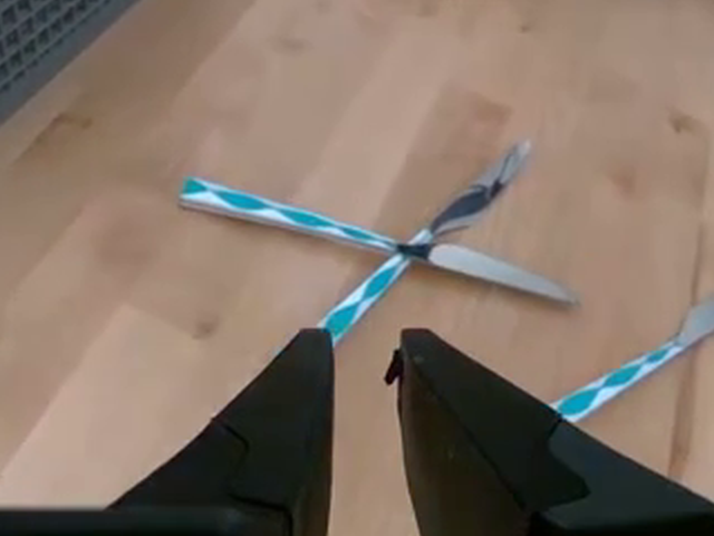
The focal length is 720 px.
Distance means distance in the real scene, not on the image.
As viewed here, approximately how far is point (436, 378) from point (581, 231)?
0.385 meters

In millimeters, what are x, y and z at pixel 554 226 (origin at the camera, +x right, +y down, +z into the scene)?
(118, -25, 445)

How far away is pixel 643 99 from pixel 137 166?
0.364 m

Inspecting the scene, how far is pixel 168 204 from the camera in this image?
385 mm

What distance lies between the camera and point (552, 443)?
0.071 metres

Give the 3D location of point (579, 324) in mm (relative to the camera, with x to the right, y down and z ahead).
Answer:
(122, 31, 412)

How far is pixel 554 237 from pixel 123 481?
0.278m

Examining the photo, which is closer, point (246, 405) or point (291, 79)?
point (246, 405)

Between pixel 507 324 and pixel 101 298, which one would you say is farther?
pixel 507 324

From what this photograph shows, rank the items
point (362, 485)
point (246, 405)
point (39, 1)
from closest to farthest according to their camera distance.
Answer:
1. point (246, 405)
2. point (362, 485)
3. point (39, 1)

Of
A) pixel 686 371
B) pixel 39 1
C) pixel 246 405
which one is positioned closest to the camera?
pixel 246 405

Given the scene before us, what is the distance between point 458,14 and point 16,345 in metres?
0.383

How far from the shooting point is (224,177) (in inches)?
15.88

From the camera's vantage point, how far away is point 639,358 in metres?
0.408

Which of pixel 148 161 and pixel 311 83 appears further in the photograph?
pixel 311 83

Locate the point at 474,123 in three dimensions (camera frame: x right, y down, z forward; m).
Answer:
(0.076, -0.094, 0.476)

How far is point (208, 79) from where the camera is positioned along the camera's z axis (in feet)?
1.443

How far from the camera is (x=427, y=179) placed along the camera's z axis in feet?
1.443

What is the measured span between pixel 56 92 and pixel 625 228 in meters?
0.353

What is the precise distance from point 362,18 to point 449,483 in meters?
0.466

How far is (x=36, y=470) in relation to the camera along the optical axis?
0.982 feet

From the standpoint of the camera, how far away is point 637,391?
15.65 inches

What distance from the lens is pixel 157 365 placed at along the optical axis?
0.337 metres
